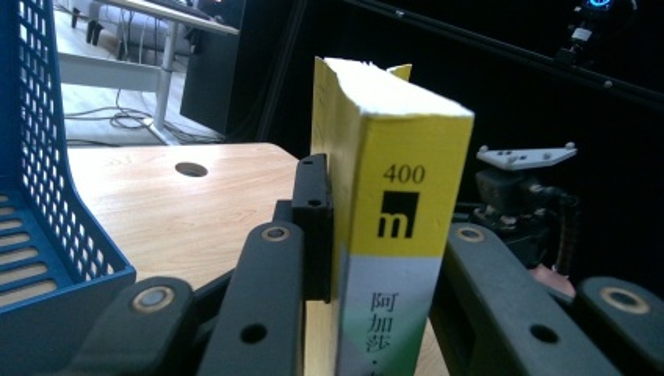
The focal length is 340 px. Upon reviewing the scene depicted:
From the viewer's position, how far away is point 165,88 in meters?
1.922

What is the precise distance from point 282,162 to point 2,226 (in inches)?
17.16

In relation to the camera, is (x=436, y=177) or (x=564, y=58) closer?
(x=436, y=177)

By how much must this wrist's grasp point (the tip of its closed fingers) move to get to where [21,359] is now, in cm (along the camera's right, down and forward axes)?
(-18.3, 9.4, 7.7)

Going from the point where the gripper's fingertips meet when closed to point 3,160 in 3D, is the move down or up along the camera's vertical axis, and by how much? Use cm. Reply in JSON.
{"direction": "up", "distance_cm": 3.0}

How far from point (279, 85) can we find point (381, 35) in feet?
1.755

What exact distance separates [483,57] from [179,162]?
1053mm

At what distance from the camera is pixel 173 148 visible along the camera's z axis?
58.1 cm

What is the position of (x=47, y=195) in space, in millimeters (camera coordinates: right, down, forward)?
(-258, 6, 306)

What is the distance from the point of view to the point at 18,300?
0.873ft

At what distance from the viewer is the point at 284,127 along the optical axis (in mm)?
1766

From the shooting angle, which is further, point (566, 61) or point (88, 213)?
point (566, 61)

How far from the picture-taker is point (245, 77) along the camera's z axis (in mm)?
1779

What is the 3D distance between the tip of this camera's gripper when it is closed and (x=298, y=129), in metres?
1.674

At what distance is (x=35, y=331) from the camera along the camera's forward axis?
18.6cm

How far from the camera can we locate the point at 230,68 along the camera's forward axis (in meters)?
1.782

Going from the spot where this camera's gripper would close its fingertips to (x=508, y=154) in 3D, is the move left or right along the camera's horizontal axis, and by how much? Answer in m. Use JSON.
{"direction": "right", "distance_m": 0.132}

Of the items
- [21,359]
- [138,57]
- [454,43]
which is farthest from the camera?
[138,57]

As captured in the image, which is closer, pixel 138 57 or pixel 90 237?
pixel 90 237

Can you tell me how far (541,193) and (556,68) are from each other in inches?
38.14

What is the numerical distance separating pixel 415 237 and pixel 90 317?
0.232 m

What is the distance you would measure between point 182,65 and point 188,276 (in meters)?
3.009

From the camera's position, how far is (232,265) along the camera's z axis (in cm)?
38.1

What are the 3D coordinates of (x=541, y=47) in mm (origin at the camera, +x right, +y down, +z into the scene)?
(667, -448, 1075)

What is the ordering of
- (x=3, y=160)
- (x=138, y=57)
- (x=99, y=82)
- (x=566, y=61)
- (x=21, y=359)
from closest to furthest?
(x=21, y=359)
(x=3, y=160)
(x=566, y=61)
(x=99, y=82)
(x=138, y=57)

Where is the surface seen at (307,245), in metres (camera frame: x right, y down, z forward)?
(-0.006, 0.014, 0.085)

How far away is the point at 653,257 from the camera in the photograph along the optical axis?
994mm
